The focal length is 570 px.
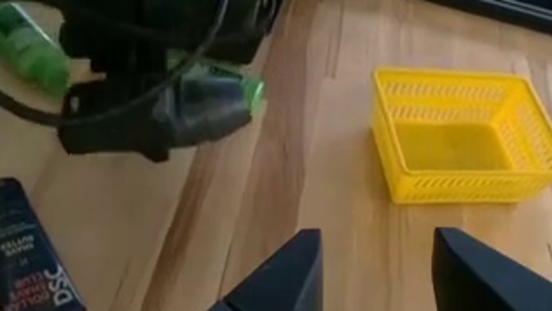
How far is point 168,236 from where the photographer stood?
402 mm

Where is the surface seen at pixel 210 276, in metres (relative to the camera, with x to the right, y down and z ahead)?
(-0.043, 0.082, 0.387)

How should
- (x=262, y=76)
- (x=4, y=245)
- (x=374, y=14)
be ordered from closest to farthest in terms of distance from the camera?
(x=4, y=245)
(x=262, y=76)
(x=374, y=14)

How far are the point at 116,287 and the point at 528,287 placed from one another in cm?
33.5

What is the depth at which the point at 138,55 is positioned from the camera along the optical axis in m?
0.305

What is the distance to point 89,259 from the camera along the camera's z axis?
1.253ft

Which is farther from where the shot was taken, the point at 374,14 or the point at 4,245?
the point at 374,14

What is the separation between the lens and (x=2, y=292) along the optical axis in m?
0.351

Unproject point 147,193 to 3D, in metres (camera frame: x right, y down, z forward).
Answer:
(-0.092, 0.027, 0.421)

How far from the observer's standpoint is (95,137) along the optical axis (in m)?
0.283

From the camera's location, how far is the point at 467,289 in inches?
3.23

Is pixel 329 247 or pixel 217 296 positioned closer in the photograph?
pixel 217 296

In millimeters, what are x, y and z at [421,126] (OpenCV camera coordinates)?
(137, -27, 515)

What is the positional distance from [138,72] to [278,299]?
0.805 ft

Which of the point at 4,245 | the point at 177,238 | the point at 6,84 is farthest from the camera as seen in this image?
the point at 6,84

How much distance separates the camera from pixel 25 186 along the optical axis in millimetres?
409

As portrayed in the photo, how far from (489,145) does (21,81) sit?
41.0 centimetres

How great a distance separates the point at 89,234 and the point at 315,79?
0.247 m

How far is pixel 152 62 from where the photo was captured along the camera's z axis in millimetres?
306

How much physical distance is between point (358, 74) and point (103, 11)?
0.301 m

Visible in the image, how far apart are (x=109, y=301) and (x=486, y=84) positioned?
36.4 centimetres

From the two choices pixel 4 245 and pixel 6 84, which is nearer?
pixel 4 245

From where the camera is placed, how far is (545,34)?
2.135 feet
